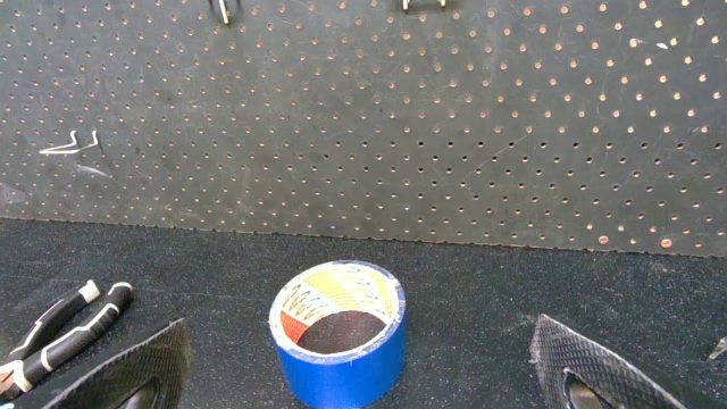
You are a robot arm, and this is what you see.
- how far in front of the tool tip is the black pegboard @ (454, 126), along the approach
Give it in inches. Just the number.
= 9.7
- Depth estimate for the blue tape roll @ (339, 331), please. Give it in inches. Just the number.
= 11.5
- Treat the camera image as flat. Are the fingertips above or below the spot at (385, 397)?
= Above.
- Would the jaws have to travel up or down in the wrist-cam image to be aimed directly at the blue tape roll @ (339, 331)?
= down
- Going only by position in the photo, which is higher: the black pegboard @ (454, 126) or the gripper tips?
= The black pegboard @ (454, 126).
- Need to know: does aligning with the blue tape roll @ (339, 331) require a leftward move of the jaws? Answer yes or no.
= Yes.
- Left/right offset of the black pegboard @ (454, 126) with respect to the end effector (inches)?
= 3.0 to the right
